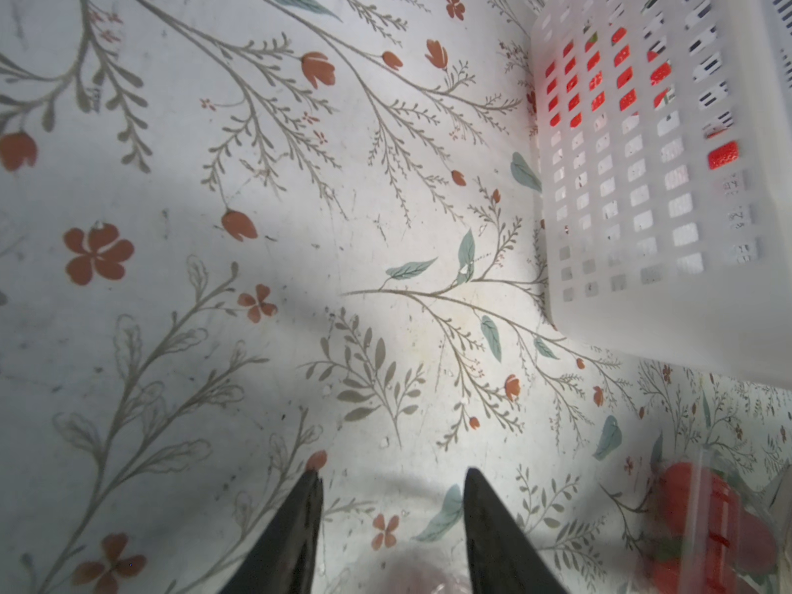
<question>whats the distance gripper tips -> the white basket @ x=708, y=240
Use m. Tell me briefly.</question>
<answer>0.126 metres from the fingertips.</answer>
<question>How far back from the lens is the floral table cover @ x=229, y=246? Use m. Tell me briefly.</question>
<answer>Depth: 0.113 metres.</answer>
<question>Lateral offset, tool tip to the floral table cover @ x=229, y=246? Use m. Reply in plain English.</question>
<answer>Roughly 0.054 metres to the left for the floral table cover @ x=229, y=246.</answer>
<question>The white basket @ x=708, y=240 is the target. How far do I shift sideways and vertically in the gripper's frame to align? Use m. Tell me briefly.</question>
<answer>Go 0.105 metres to the right and 0.054 metres up.</answer>
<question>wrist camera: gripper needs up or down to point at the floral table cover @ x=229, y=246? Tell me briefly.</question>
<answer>Head up to aim at the floral table cover @ x=229, y=246.</answer>
